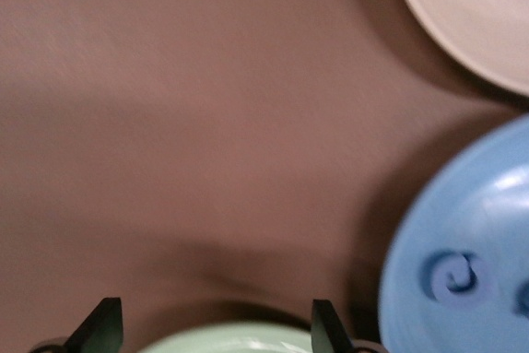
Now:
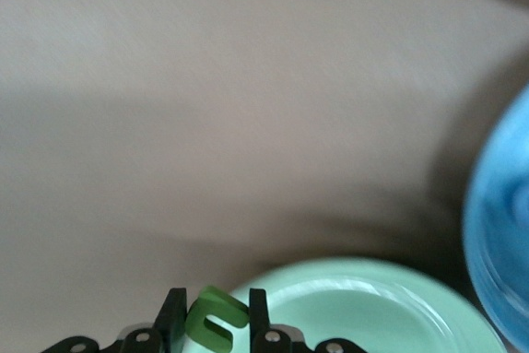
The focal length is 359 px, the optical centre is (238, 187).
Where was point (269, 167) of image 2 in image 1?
[192, 215]
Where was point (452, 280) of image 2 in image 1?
hidden
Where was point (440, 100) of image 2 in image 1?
[363, 162]
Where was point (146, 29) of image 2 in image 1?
[76, 70]
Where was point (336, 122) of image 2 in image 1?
[260, 176]
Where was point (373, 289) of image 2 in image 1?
[290, 347]
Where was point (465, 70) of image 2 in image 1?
[388, 136]
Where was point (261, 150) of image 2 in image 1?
[184, 198]
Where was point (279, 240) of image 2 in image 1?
[199, 288]
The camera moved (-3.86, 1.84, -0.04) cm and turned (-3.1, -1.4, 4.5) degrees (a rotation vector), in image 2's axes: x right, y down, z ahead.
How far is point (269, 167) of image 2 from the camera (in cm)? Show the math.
Same point in image 1: (192, 215)
Lens distortion: small
With the camera's turn undone = (192, 215) rotated by (3.1, 1.4, -4.5) degrees = (203, 199)
Parallax in x = 203 - 269 = -66 px
Pixels from centre = 203 - 238 = -35 px
Depth = (focal length * move right - pixels from centre * move ahead) / parallax = (359 * (-3.86) - (-35) * (-0.04)) / (-66) = (-1385.74 - 1.4) / (-66) = -1387.14 / (-66) = 21.0 cm
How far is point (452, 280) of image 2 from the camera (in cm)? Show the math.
Same point in image 1: hidden, so can't triangulate
Depth by eye ~ 21.6 cm
